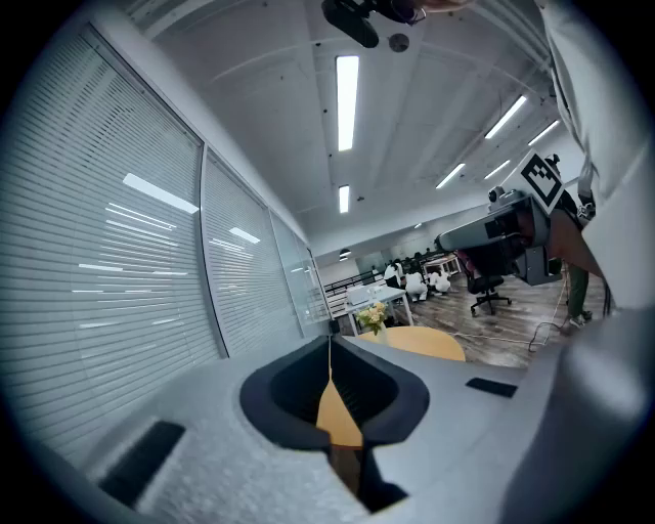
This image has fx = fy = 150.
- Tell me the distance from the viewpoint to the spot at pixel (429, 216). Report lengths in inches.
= 192.8
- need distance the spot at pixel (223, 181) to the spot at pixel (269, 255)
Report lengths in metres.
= 0.790
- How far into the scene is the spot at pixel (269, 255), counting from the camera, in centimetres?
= 150.3
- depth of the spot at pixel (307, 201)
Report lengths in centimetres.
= 428.8
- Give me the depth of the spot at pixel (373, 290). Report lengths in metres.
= 2.651
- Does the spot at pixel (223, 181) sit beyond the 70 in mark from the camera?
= no
